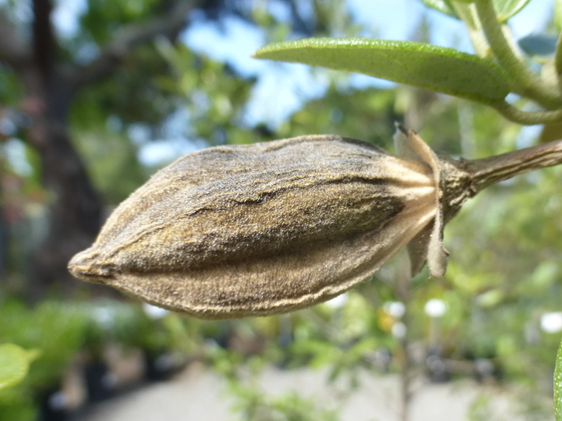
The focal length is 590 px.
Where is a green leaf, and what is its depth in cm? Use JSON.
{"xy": [400, 64], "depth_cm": 5.8}
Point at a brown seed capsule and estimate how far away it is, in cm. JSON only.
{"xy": [269, 225], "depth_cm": 6.0}
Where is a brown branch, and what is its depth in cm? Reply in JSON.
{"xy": [516, 165], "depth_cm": 6.3}
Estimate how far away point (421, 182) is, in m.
0.064
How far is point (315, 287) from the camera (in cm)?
6.2
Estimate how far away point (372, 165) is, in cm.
6.4
